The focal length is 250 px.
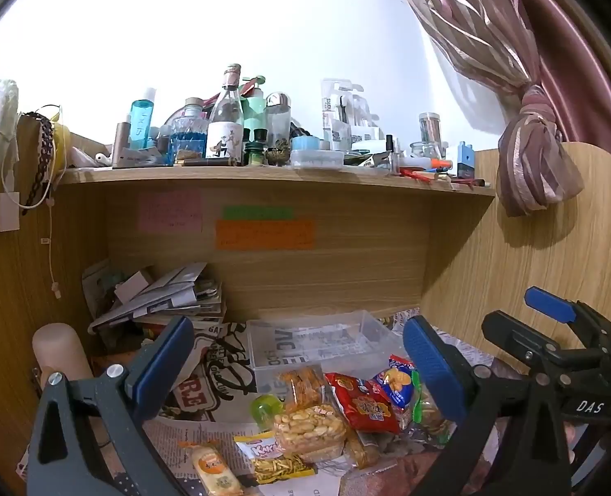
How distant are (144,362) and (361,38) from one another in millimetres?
775

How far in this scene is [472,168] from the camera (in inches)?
17.10

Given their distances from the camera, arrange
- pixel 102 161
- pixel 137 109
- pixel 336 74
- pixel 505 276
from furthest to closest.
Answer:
pixel 336 74
pixel 505 276
pixel 137 109
pixel 102 161

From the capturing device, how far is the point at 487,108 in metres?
0.404

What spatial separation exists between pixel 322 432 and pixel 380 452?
0.332 ft

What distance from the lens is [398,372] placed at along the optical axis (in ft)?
1.008

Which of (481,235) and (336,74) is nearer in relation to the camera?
(481,235)

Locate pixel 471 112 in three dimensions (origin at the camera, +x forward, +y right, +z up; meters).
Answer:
(0.459, 0.414, 0.335)

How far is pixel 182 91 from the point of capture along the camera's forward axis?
0.434 m

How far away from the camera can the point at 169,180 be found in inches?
11.25

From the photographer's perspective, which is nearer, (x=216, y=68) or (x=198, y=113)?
(x=198, y=113)

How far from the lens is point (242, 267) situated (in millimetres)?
525

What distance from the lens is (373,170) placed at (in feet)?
1.072

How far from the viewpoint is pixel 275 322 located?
557 millimetres

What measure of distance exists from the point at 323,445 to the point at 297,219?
0.424 m

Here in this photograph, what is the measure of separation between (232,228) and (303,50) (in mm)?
467

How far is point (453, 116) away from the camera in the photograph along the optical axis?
520 millimetres

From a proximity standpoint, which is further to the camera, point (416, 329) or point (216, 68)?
point (216, 68)

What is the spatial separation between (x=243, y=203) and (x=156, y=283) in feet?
0.769

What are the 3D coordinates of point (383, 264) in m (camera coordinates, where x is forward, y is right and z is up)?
(0.601, 0.193, -0.040)

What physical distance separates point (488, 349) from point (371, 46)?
794 millimetres

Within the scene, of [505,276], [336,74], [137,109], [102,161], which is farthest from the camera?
[336,74]

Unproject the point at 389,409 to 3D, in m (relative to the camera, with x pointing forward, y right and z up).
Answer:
(0.276, 0.115, -0.217)
